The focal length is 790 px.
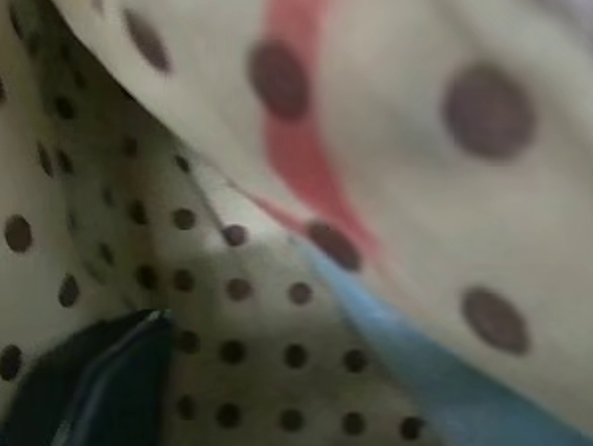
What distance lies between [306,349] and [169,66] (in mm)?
59

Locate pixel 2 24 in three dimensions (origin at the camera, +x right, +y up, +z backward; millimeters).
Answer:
(-32, 22, -88)

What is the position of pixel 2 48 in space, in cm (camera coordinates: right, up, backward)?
(-3.2, 1.9, -8.7)

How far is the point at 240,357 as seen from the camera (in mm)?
116

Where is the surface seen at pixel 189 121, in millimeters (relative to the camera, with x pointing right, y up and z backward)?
(-10, 10, -77)

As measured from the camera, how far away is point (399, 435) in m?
0.115

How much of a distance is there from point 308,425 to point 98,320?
0.041 m

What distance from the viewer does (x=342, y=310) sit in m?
0.117

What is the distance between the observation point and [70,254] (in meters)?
0.094

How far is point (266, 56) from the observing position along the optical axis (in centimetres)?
6.2

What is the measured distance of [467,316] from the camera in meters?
0.060

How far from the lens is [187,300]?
0.118 m

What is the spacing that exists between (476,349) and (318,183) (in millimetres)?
19

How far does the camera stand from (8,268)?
0.084 m

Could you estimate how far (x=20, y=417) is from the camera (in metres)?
0.073
